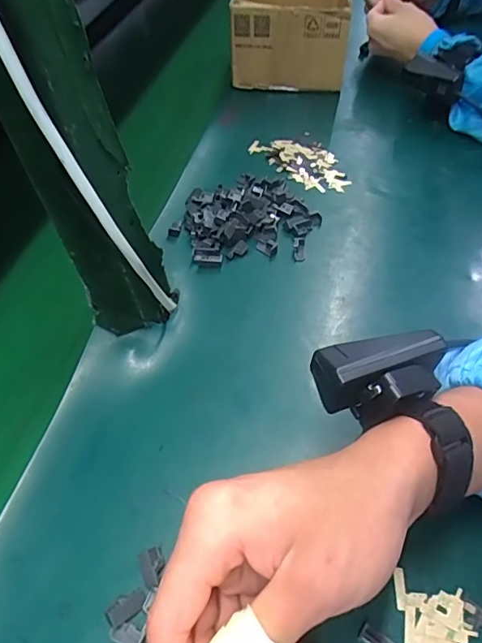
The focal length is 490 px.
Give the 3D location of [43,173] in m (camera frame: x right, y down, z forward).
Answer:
(-0.117, -0.088, 0.294)

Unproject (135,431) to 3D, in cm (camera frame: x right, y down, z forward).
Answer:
(-7.6, 7.9, 35.5)

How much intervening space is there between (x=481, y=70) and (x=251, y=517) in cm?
55.3

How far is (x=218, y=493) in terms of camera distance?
0.194 meters

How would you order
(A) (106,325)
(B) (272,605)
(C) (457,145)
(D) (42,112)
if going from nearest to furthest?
(B) (272,605), (D) (42,112), (A) (106,325), (C) (457,145)

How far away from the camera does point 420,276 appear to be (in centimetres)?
43.6

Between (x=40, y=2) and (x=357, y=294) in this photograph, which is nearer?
(x=40, y=2)

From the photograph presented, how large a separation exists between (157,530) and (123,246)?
186mm

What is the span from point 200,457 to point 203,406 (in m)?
0.041

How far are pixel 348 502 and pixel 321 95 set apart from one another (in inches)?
23.21

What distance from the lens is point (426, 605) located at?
10.78 inches

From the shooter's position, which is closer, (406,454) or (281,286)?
(406,454)

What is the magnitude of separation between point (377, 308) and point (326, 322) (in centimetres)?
4.7

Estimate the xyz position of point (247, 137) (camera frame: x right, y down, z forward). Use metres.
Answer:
(0.007, -0.221, 0.594)

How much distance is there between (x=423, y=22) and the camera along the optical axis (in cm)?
59.3

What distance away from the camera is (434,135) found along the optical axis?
572 mm

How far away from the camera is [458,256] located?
1.464ft

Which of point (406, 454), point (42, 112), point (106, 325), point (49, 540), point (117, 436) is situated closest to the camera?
point (406, 454)

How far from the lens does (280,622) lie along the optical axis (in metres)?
0.180

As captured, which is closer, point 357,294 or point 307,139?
point 357,294

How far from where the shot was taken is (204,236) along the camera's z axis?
0.471 meters

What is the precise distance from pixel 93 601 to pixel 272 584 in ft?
0.490

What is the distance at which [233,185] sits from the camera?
0.530 m
